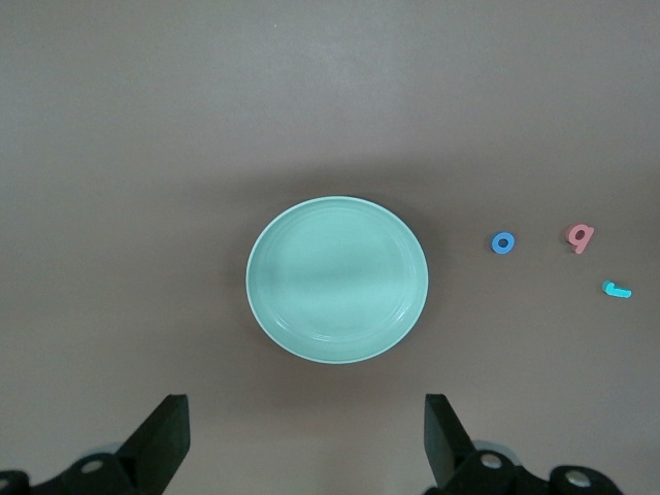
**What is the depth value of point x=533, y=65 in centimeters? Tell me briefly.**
Somewhere near 38.9 centimeters.

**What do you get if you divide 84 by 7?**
Dividing 84 by 7 gives 12.

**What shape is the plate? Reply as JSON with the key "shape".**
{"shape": "round"}

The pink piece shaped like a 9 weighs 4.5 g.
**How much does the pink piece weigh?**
The pink piece weighs 4.5 g.

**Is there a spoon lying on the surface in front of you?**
No, there isn't.

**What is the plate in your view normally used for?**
It is normally used for serving or holding food.

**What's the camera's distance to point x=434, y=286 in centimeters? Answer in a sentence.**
The depth is 46.3 centimeters.

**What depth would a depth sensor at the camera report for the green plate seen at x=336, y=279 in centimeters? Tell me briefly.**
Estimated at 45.5 centimeters.

